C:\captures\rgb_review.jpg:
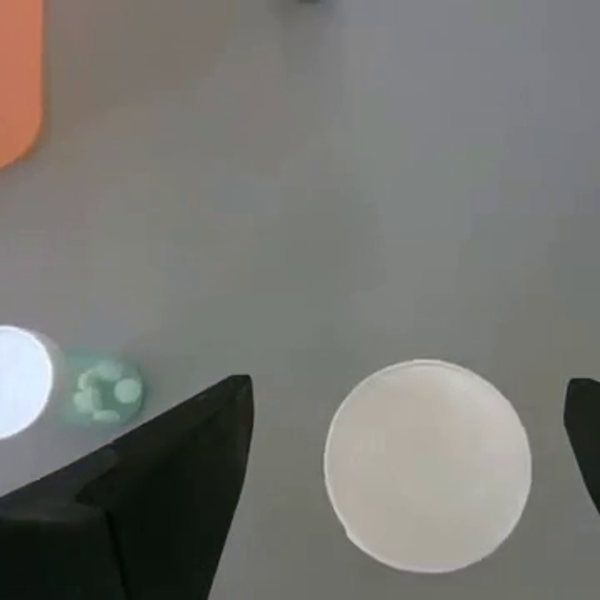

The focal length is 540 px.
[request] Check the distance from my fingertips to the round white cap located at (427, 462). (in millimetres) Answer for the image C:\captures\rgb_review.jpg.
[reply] 18 millimetres.
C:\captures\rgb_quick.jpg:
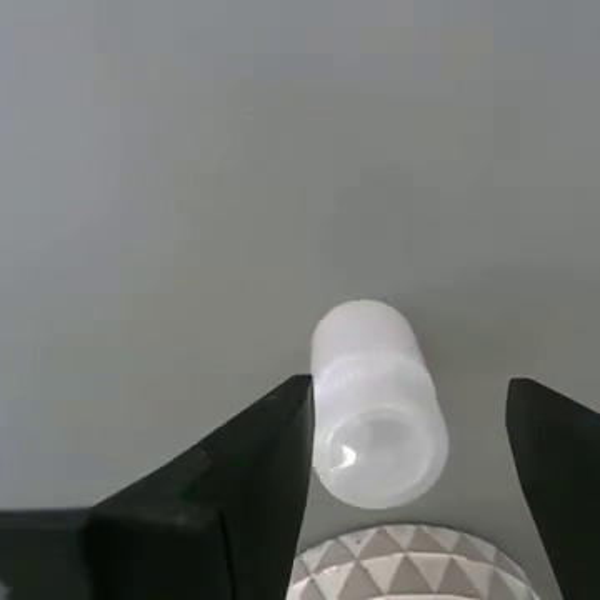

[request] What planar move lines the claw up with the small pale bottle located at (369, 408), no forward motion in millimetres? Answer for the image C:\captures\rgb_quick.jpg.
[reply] Left 9 millimetres; down 8 millimetres.
